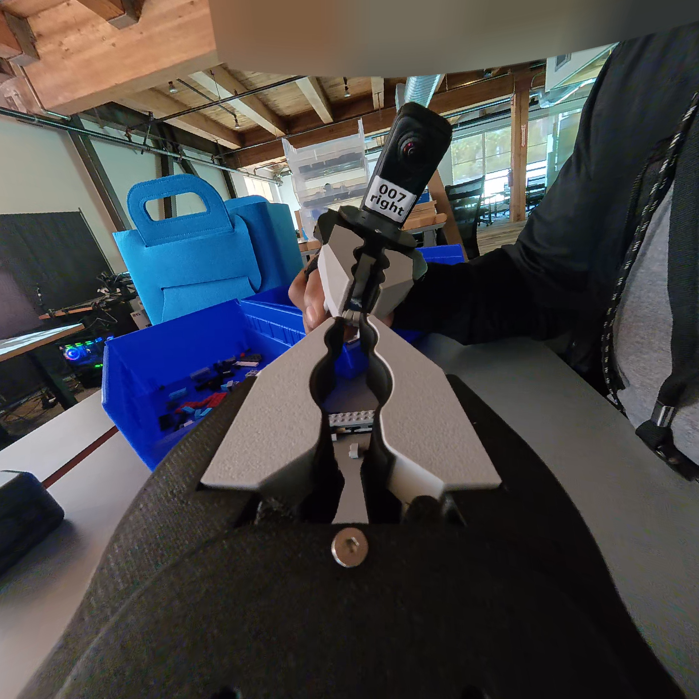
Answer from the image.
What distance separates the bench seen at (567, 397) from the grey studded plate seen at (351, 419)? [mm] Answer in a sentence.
The vector from the bench seen at (567, 397) to the grey studded plate seen at (351, 419) has a length of 216 mm.
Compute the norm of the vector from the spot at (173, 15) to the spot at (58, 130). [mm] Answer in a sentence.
From the spot at (173, 15) to the spot at (58, 130) it is 2279 mm.
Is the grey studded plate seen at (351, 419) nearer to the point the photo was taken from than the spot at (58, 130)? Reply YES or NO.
YES.
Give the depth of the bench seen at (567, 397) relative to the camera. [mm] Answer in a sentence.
Looking through the camera, the bench seen at (567, 397) is about 292 mm away.
